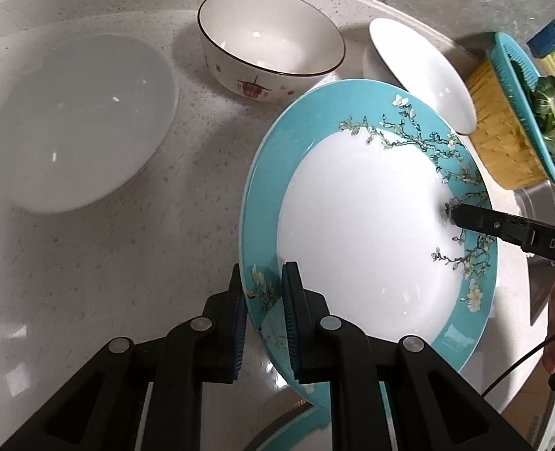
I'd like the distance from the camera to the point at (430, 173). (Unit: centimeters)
20.1 centimeters
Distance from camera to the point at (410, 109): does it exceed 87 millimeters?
yes
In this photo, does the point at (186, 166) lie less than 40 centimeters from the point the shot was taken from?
yes
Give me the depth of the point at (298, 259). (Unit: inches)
5.8 inches
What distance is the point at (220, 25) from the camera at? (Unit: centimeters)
21.6 centimeters
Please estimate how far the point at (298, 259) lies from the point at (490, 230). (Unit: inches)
6.3 inches
